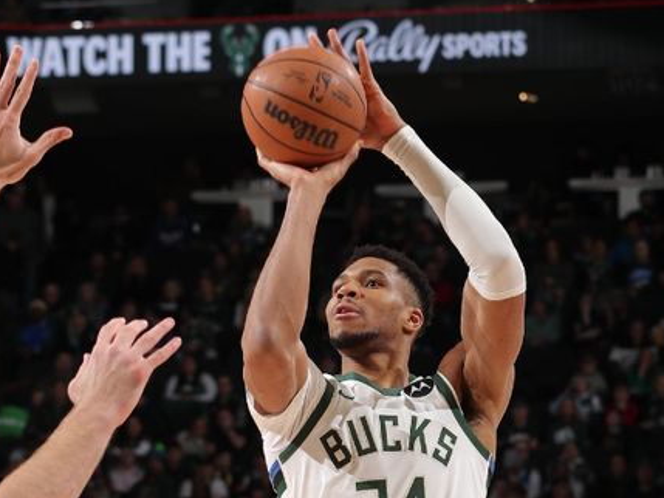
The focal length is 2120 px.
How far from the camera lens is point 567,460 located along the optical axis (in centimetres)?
1944

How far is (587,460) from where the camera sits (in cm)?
1971

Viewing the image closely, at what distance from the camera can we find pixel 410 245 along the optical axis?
23206mm

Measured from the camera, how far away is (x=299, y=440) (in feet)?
20.8

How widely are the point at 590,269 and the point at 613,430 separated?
3.07 m

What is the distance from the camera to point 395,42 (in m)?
23.0

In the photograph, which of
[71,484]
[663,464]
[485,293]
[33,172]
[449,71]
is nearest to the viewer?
[71,484]

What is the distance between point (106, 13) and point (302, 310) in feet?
59.7

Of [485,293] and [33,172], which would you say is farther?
[33,172]

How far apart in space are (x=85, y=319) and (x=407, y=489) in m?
17.1

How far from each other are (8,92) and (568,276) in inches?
659

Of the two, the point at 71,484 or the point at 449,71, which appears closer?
the point at 71,484

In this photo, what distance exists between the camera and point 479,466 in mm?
6527

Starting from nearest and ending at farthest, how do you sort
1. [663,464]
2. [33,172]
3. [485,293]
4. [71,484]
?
1. [71,484]
2. [485,293]
3. [663,464]
4. [33,172]

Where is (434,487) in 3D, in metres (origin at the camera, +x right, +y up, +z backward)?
(0.31, -0.71, -6.32)

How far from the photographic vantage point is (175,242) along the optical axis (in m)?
24.9

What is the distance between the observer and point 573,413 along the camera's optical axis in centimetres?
2008

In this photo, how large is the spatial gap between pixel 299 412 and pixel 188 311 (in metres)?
16.8

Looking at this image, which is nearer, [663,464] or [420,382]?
[420,382]

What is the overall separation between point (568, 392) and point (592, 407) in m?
0.29

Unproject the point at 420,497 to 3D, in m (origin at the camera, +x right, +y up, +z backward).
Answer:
(0.26, -0.74, -6.30)

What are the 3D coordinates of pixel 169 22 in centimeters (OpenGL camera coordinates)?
(-182, 253, -2370)

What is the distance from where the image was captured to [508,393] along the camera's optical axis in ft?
22.4
